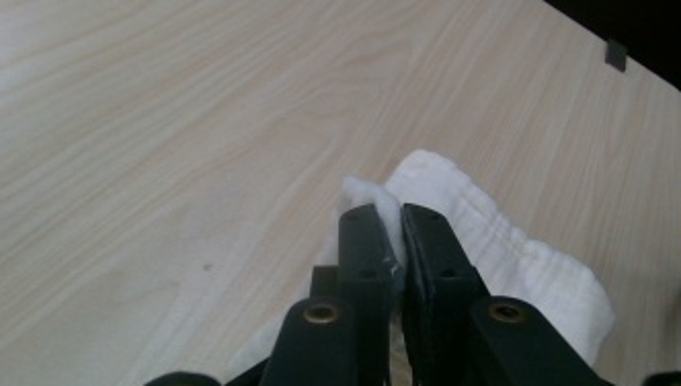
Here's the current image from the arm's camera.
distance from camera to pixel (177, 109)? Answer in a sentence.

The camera is 0.232 meters from pixel (177, 109).

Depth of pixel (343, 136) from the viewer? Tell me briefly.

0.257 meters from the camera.

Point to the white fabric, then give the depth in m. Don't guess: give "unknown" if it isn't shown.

(487, 245), 0.217 meters

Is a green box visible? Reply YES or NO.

NO

